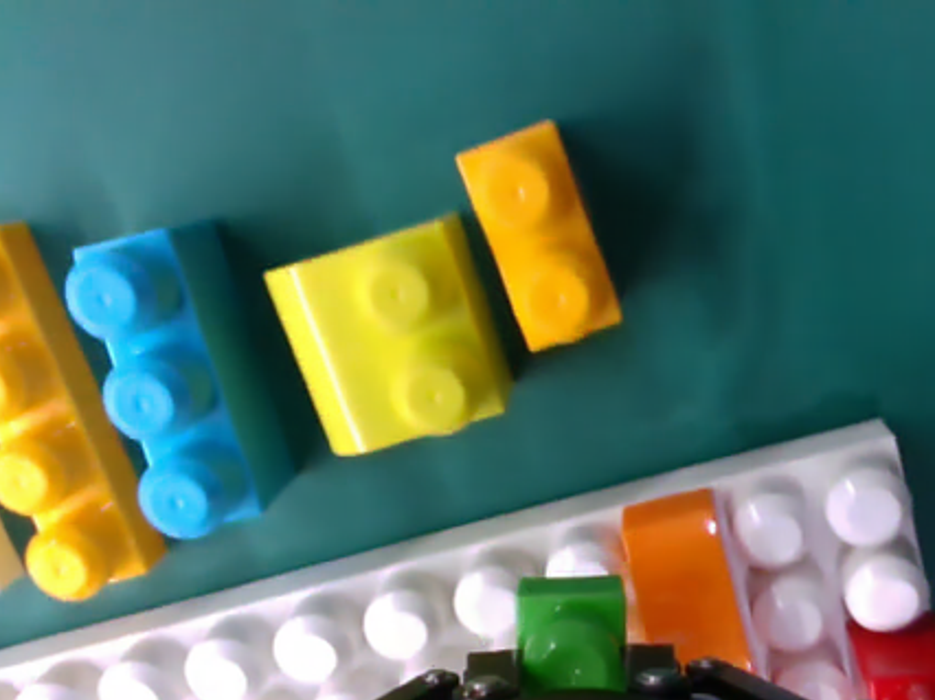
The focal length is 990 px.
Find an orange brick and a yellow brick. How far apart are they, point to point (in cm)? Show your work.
Orange brick: at (679, 571), depth ~ 32.3 cm
Yellow brick: at (382, 306), depth ~ 29.0 cm
Offset across the image ~ 12.2 cm
Depth offset = 32.3 - 29.0 = 3.3 cm
Distance = sqrt(offset across the image**2 + depth offset**2) = sqrt(12.2**2 + 3.3**2) = 12.6 cm
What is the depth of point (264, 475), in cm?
33.4
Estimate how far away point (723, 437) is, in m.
0.36
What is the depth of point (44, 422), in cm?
33.6
